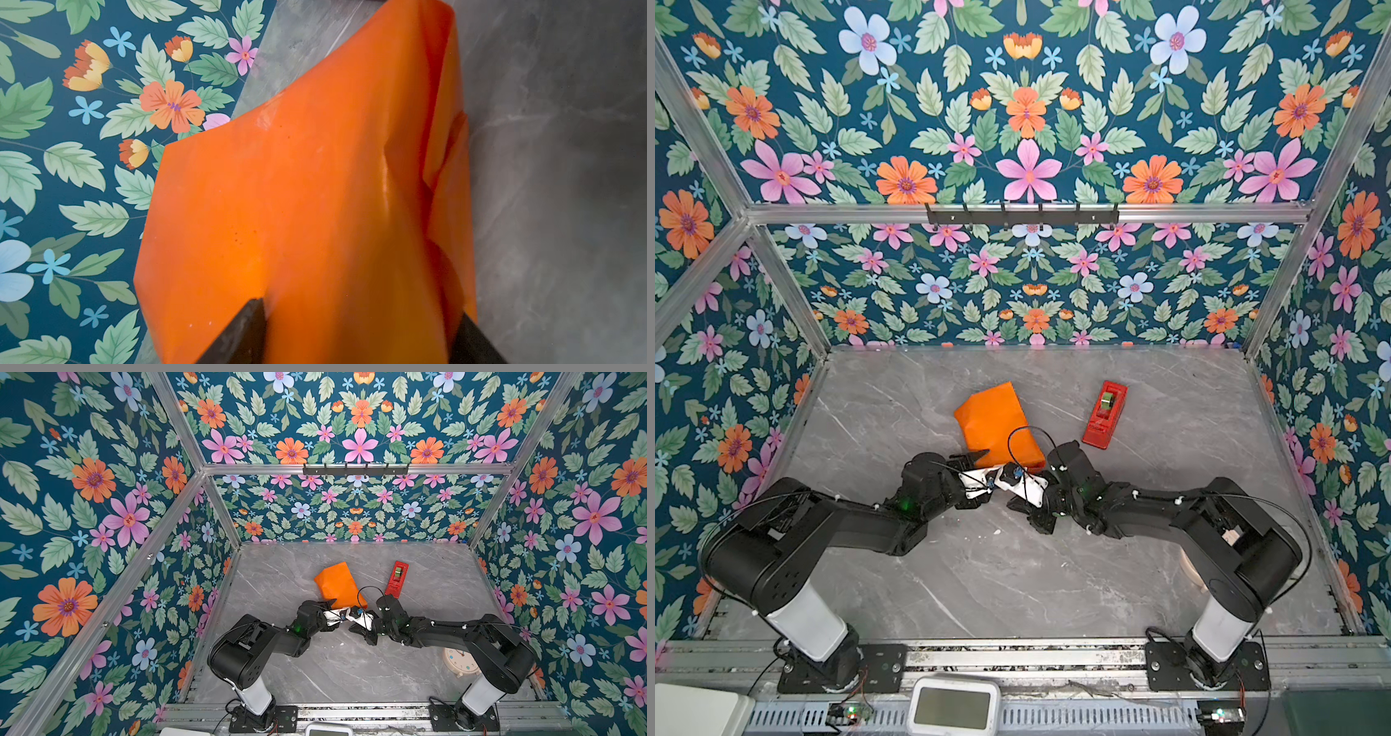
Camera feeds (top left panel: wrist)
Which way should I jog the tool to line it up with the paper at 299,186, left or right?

left

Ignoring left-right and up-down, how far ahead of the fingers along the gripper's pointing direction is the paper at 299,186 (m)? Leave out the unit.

0.027

